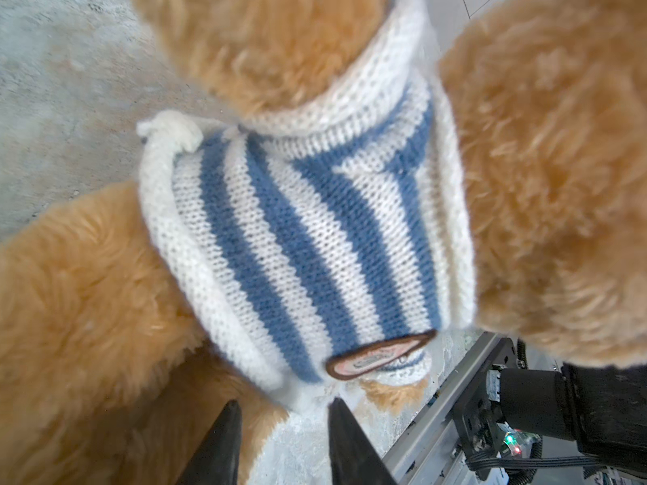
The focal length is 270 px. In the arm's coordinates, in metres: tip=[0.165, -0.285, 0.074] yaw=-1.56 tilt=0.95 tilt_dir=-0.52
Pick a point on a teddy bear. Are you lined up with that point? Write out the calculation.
Teddy bear: at (538, 261)
Going straight down, the gripper lands at: (209, 393)
Offset right in the image ~ 0.029 m
Offset up in the image ~ 0.039 m
Image right, in the arm's axes = (cos(yaw), sin(yaw)) = (cos(-1.56), sin(-1.56)) = (0.011, -1.000)
Image up, in the arm's axes = (-sin(yaw), cos(yaw)) = (1.000, 0.011)
Move = offset right * image right + offset up * image up = 0.029 * (0.011, -1.000) + 0.039 * (1.000, 0.011) = (0.039, -0.029) m
Target = tip + move = (0.165, -0.285) + (0.039, -0.029) = (0.204, -0.314) m
Distance to move = sqrt(0.039**2 + (-0.029)**2) = 0.049 m
Lined up (within 0.02 m)? 0.049 >= 0.02, so no
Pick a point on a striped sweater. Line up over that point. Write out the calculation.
Striped sweater: at (307, 219)
Going straight down, the gripper lands at: (209, 393)
Offset right in the image ~ -0.019 m (as if seen from straight overhead; perspective puts the point's pixel right of the landing spot)
Offset up in the image ~ 0.049 m
Image right, in the arm's axes = (cos(yaw), sin(yaw)) = (cos(-1.56), sin(-1.56)) = (0.011, -1.000)
Image up, in the arm's axes = (-sin(yaw), cos(yaw)) = (1.000, 0.011)
Move = offset right * image right + offset up * image up = -0.019 * (0.011, -1.000) + 0.049 * (1.000, 0.011) = (0.049, 0.020) m
Target = tip + move = (0.165, -0.285) + (0.049, 0.020) = (0.214, -0.265) m
Distance to move = sqrt(0.049**2 + 0.020**2) = 0.053 m
Already lined up (within 0.02 m)? 0.053 >= 0.02, so no
